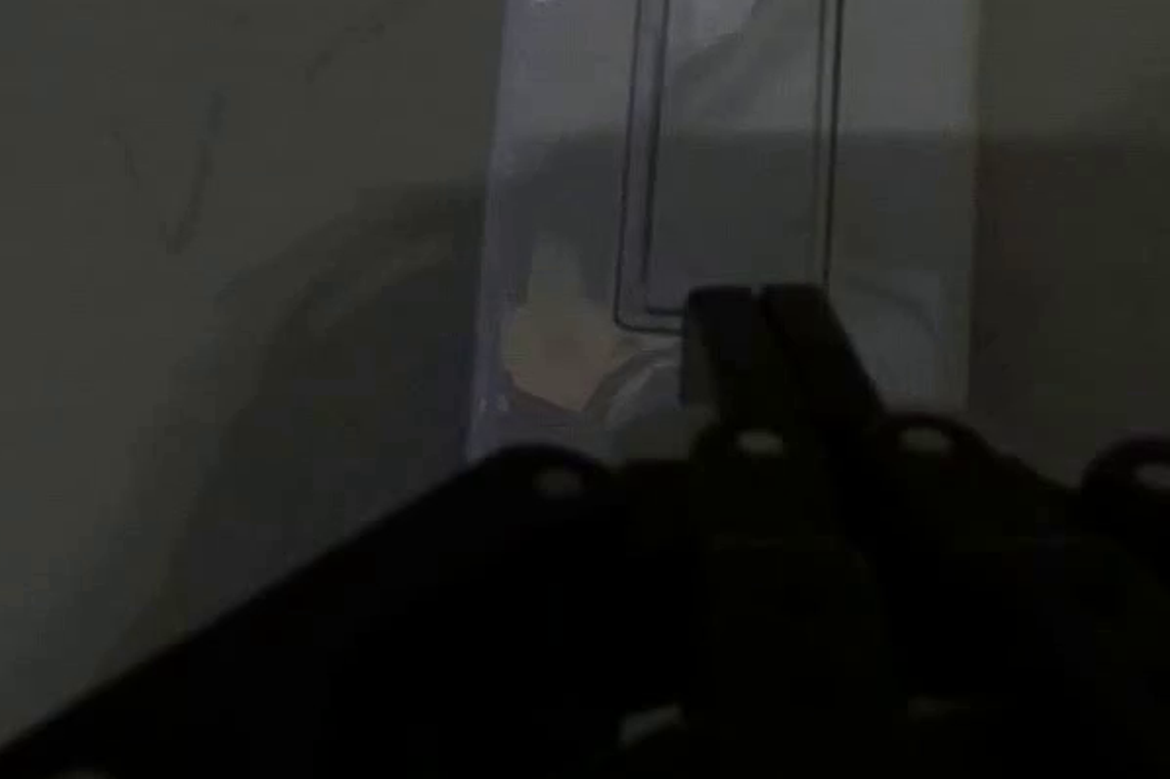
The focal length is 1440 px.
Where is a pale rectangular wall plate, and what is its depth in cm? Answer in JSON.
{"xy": [740, 26], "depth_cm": 24.2}
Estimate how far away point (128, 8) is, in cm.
25.9
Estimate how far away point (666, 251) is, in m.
0.237
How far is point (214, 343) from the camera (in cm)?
24.7
